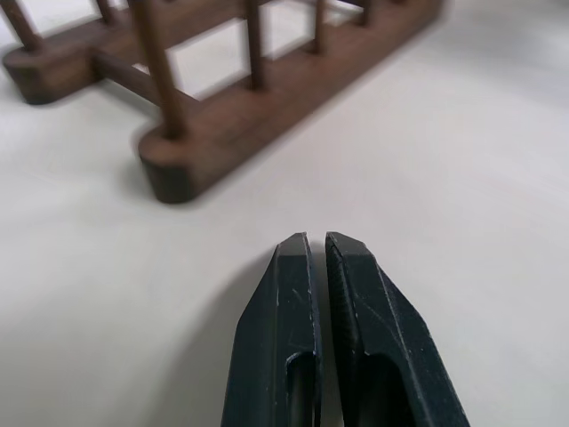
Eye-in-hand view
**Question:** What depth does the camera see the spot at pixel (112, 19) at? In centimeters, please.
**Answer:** 17.0 cm

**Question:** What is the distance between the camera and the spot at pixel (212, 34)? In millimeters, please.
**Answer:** 204 mm

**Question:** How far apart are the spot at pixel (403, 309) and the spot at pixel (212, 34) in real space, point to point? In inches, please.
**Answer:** 7.7 in

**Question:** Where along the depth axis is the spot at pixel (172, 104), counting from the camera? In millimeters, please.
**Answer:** 104 mm

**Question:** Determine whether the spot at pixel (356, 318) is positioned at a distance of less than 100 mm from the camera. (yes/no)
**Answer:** yes

